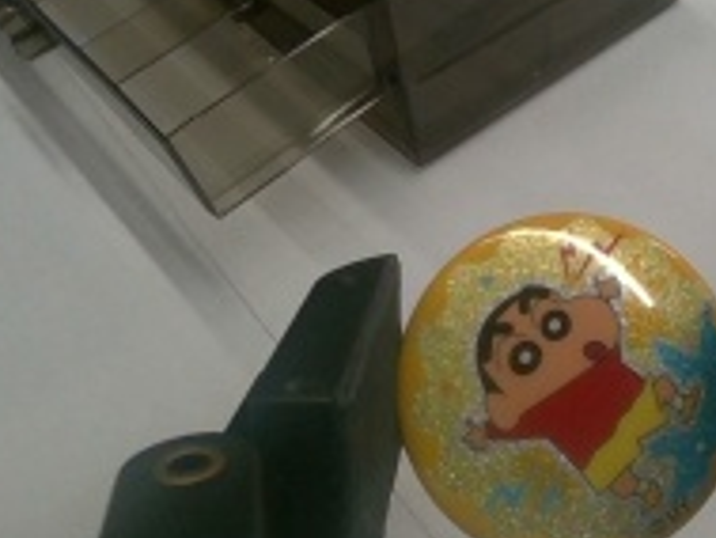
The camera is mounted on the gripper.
camera depth of the surface at (206, 195)	23.5 cm
camera depth of the surface at (85, 365)	26.2 cm
camera depth of the surface at (642, 430)	8.1 cm
camera depth of the surface at (39, 153)	32.9 cm
camera depth of the surface at (66, 312)	27.7 cm
camera depth of the surface at (498, 259)	8.7 cm
camera depth of the surface at (35, 47)	29.0 cm
